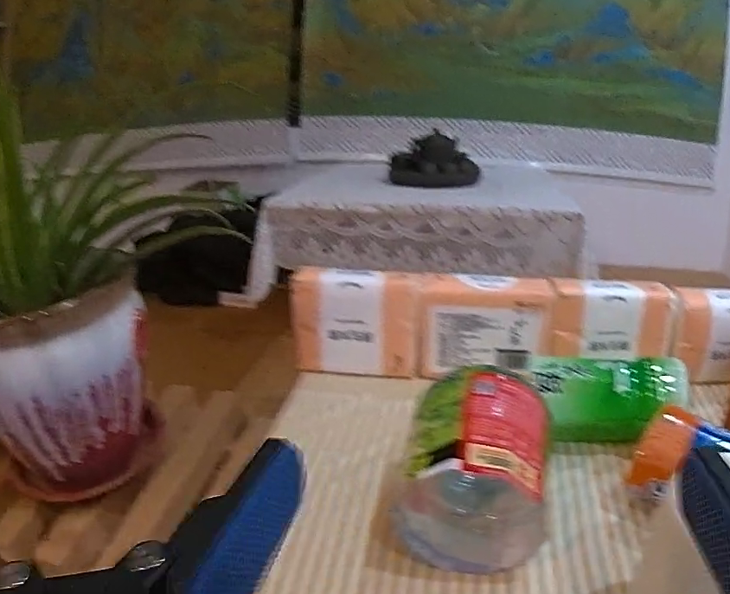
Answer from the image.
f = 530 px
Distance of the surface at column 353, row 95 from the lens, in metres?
~1.723 m

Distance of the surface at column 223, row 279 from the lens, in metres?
~1.449 m

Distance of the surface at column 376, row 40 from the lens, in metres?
~1.641 m

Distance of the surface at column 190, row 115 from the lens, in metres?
~1.843 m

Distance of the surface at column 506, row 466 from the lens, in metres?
~0.237 m

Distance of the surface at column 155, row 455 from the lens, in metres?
~0.400 m

